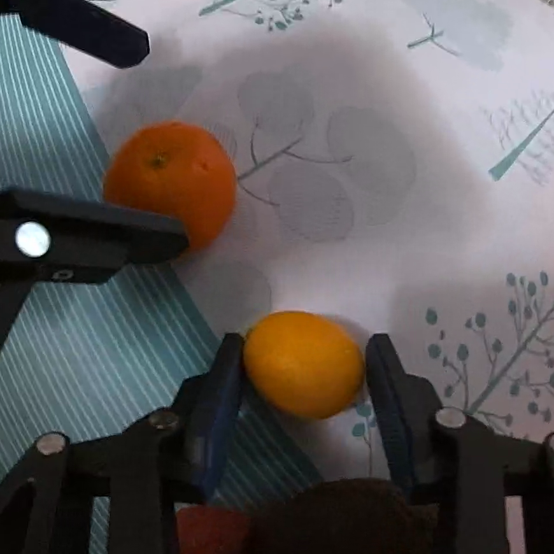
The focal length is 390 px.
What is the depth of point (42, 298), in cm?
12.6
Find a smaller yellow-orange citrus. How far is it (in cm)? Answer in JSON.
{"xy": [302, 363], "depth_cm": 10.2}
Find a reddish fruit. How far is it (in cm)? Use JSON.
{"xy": [213, 546], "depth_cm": 8.4}
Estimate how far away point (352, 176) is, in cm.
15.1
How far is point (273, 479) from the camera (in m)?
0.114
